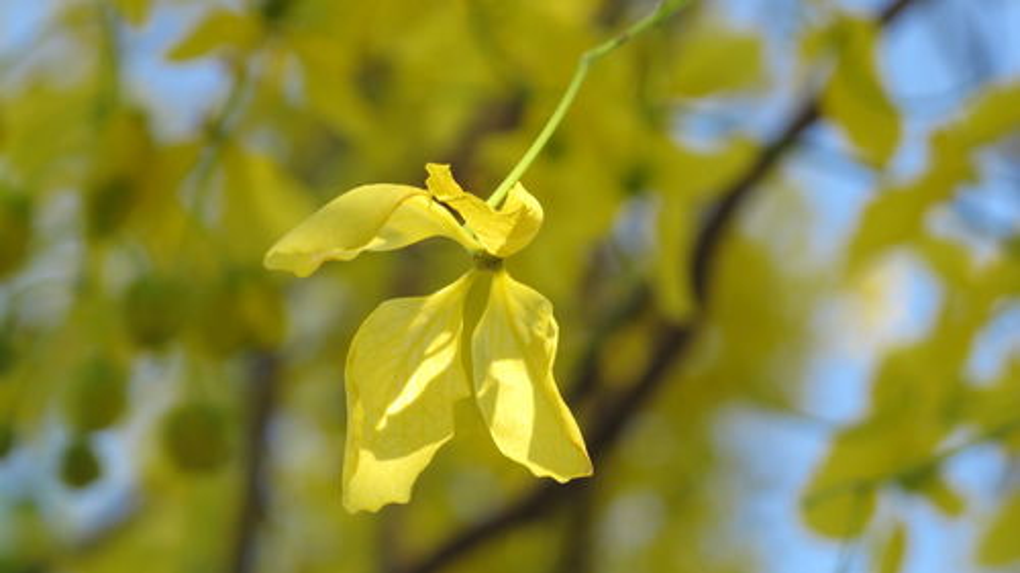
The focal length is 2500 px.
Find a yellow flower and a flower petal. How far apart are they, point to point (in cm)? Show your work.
Yellow flower: pixel (441, 339), depth ≈ 34.5 cm
Flower petal: pixel (402, 394), depth ≈ 33.6 cm
Offset across the image ≈ 0.9 cm
Depth offset = 34.5 - 33.6 = 0.9 cm
Distance = √(offset across the image² + depth offset²) = √(0.9² + 0.9²) = 1.3 cm
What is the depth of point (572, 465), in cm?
32.7
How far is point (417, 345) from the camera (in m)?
0.34
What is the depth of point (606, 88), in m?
0.51
